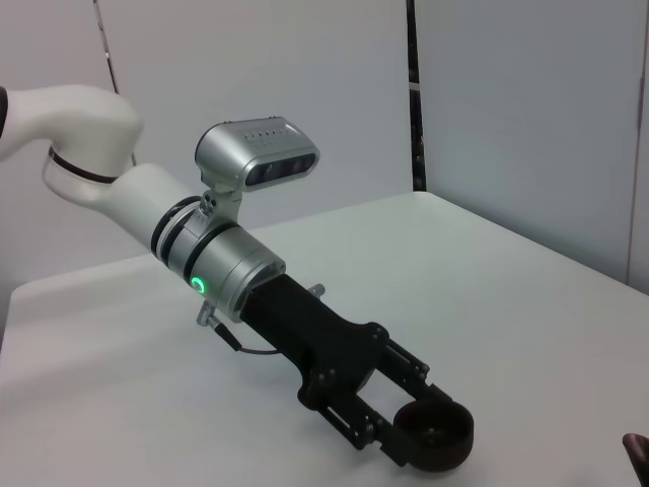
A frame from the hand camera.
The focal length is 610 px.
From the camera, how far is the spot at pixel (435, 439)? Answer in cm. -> 42.4 centimetres
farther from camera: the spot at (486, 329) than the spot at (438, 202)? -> no
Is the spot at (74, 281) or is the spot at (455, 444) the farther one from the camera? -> the spot at (74, 281)
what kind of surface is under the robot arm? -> a plain white tabletop
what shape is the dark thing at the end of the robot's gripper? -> round, like a small bowl
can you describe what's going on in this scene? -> a white and silver robot arm reaches in from the left over a white table, with a camera mounted on it and a glowing green ring light. its black two-finger gripper is at a small dark round bowl or cup. there are pale grey panels behind the table, and part of a dark reddish object shows at the bottom right edge.
